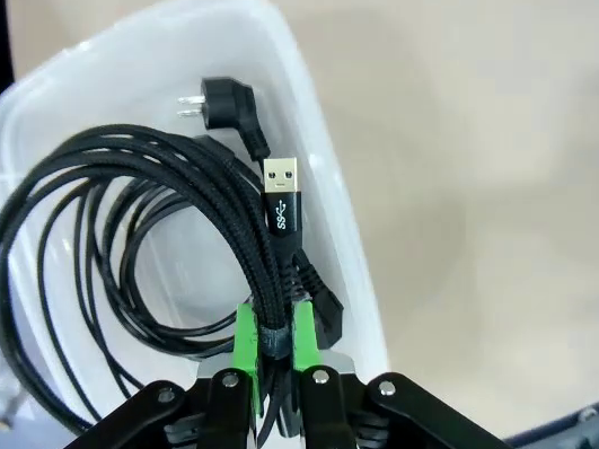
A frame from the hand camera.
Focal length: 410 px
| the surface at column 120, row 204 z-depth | 11.2 inches |
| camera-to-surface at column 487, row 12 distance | 11.0 inches |
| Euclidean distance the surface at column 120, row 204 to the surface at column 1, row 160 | 3.8 inches |
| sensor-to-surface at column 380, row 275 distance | 12.7 inches |
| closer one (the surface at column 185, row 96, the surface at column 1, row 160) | the surface at column 1, row 160 |
